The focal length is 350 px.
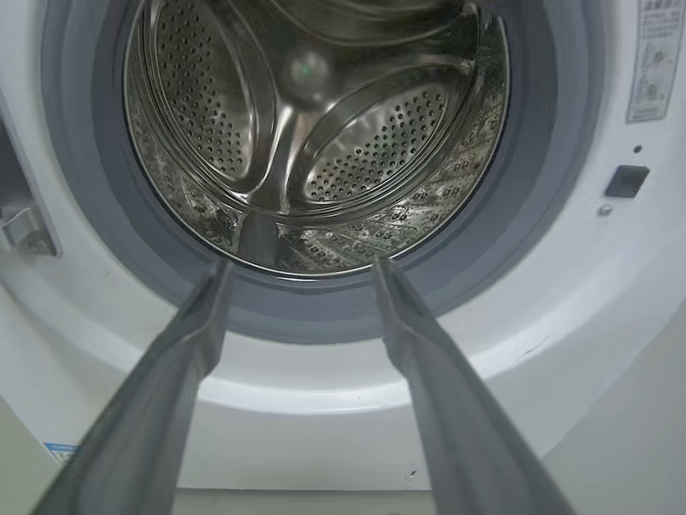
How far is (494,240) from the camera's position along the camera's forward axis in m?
0.279

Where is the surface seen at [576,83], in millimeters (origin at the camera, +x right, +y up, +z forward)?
(134, 101, 208)

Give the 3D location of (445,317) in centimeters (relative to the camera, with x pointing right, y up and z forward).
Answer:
(8.9, -5.3, 32.2)

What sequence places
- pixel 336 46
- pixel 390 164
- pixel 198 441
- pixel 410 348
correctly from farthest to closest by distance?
pixel 390 164 > pixel 336 46 > pixel 198 441 > pixel 410 348

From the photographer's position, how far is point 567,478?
561mm

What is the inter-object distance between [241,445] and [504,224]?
357 millimetres

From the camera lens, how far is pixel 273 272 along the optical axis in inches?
14.44

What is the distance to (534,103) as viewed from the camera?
0.790 feet

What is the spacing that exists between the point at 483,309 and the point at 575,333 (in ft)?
0.255

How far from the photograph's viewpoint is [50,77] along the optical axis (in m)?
0.178

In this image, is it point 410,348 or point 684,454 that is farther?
point 684,454

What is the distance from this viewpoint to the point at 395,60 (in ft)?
1.782

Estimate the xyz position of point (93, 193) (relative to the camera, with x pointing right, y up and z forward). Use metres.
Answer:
(-0.169, 0.043, 0.222)

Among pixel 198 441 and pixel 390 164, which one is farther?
pixel 390 164

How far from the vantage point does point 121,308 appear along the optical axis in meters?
0.285

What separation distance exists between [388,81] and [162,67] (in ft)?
1.178

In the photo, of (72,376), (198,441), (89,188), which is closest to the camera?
(89,188)

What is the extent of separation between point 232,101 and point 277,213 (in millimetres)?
218

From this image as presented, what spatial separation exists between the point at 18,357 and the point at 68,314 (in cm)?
7.2

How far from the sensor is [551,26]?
191mm

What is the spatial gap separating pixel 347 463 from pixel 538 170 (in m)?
0.387

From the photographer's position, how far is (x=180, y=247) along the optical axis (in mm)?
307

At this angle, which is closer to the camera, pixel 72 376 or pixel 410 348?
pixel 410 348
